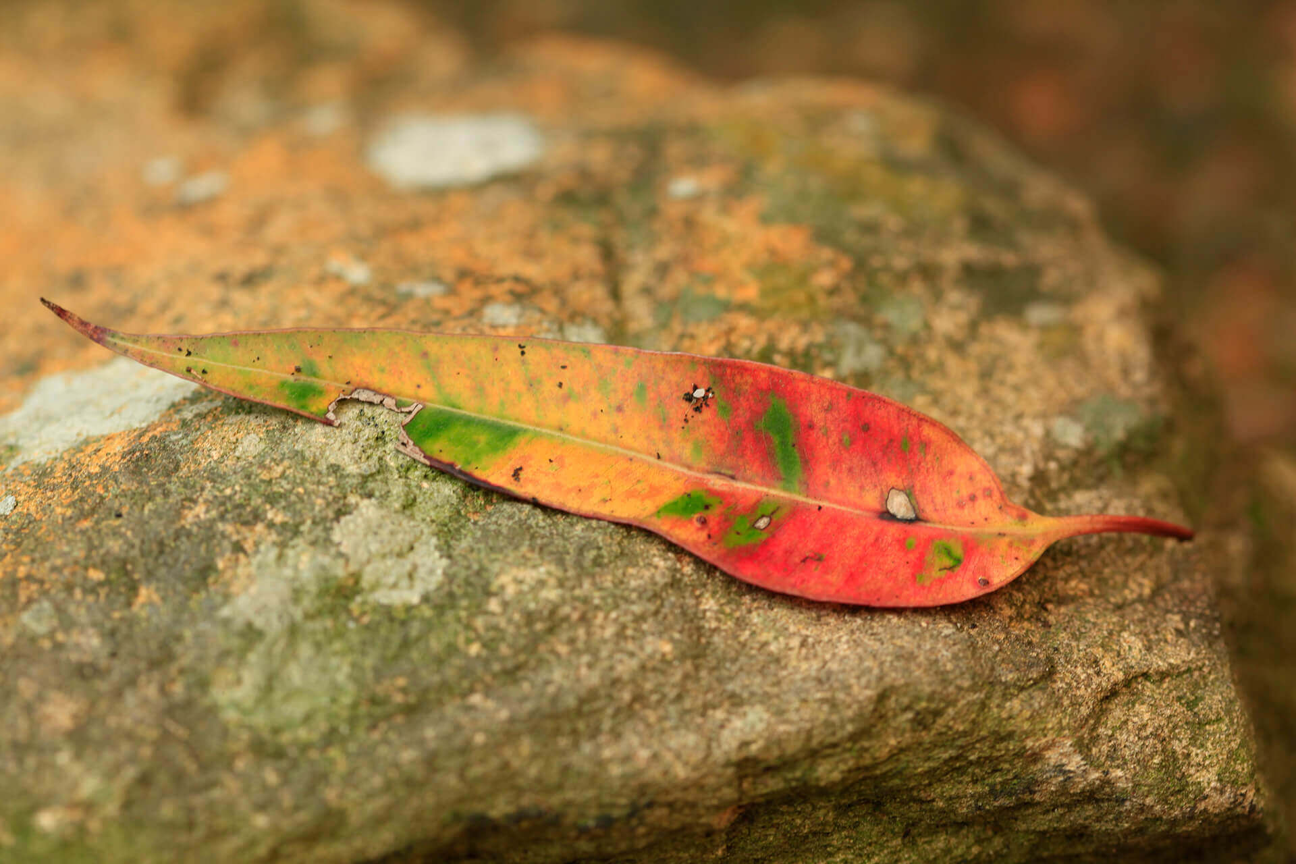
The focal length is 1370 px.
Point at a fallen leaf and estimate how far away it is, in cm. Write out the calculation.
Pixel: (665, 448)
Edge pixels: (43, 301), (1186, 534)
Apparent size = √((1186 - 43)² + (534 - 301)²) = 1167 px
Physical size ≈ 12.0 cm
Distance = focal length · physical size / apparent size = 1370 · 12.0 / 1167 = 14.1 cm
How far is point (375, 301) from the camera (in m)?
0.17
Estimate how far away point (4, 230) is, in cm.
19.8
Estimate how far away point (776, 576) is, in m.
0.14
